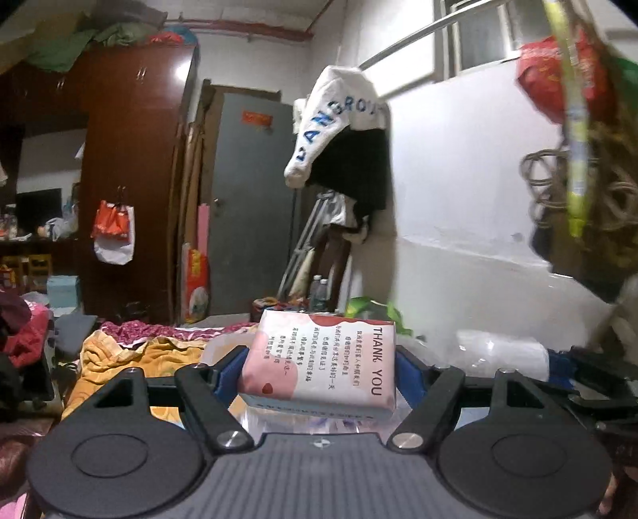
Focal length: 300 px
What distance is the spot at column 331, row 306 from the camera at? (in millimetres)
Approximately 1628 mm.
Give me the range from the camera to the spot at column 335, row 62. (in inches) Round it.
Approximately 71 in.
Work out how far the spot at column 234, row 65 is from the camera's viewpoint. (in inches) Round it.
Approximately 88 in.
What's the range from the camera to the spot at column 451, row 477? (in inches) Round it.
Approximately 2 in.
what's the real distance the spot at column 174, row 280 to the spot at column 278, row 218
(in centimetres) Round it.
Approximately 107 cm.
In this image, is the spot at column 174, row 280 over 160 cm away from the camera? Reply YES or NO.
YES.
